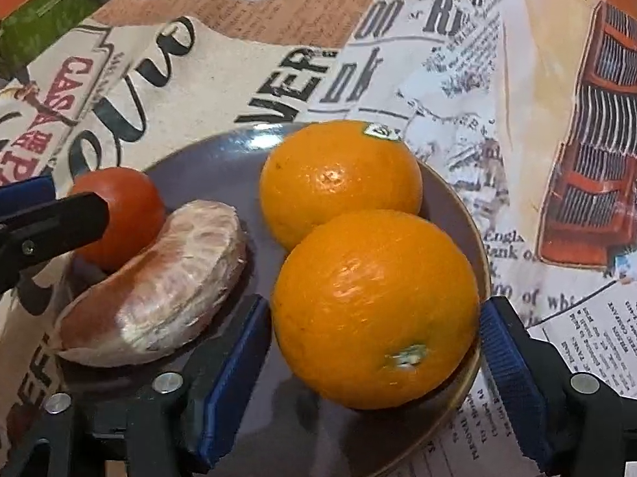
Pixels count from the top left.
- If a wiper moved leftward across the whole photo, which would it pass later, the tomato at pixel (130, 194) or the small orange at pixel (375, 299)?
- The tomato
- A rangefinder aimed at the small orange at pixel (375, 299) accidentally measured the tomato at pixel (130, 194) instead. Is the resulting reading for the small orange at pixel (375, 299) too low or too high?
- Too high
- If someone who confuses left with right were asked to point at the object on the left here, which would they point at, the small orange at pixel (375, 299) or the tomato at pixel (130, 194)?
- The small orange
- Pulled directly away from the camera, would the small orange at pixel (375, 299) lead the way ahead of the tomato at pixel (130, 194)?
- No
